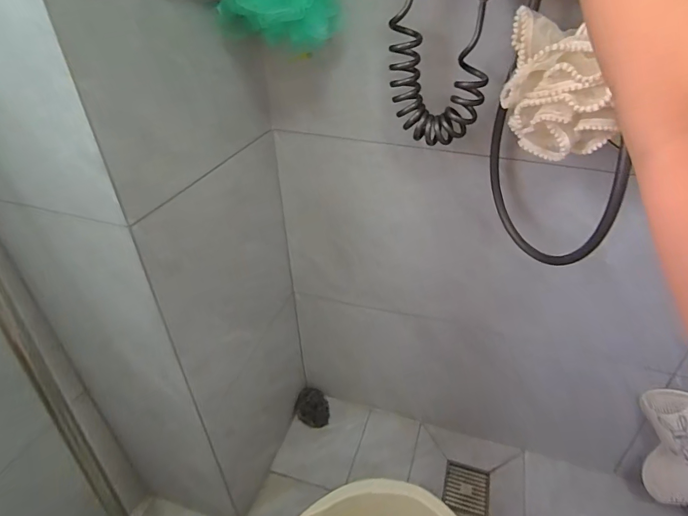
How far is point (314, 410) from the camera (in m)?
1.050
